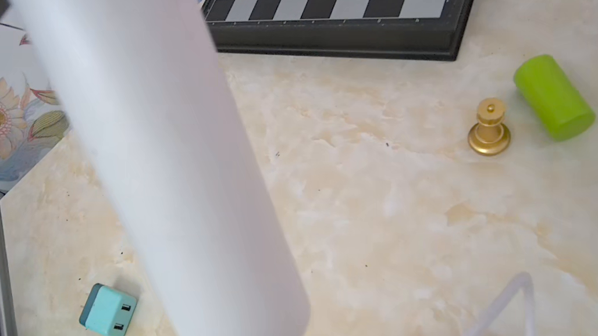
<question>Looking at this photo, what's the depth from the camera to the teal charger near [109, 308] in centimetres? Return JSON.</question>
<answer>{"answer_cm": 39.5}</answer>
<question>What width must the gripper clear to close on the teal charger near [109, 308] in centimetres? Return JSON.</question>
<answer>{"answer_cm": 5.0}</answer>
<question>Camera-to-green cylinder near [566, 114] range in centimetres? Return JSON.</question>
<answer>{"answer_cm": 27.2}</answer>
